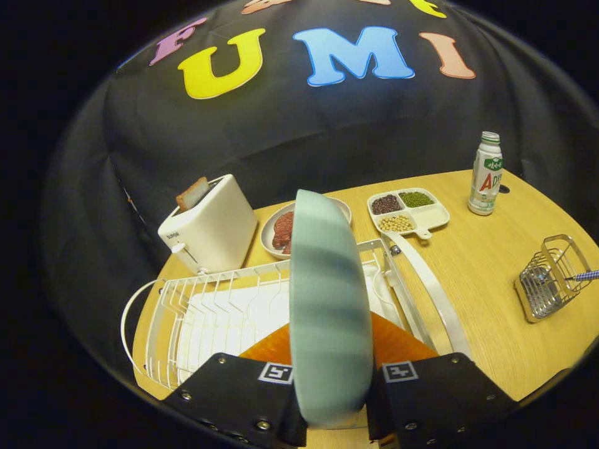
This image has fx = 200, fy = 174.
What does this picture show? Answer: A gripper holds a pale green object above a white wire rack on a wooden table, with a toaster, some food, a bottle and a wire basket around it and a black cloth behind.
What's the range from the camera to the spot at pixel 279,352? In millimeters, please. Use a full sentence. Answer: The camera sees the spot at pixel 279,352 at a depth of 81 millimetres.
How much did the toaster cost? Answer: Can't tell from the photo.
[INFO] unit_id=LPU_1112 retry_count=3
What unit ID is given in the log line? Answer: The unit ID is LPU_1112.
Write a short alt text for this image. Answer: Wrist-camera view of a gripper at work over a tabletop kitchen setup.
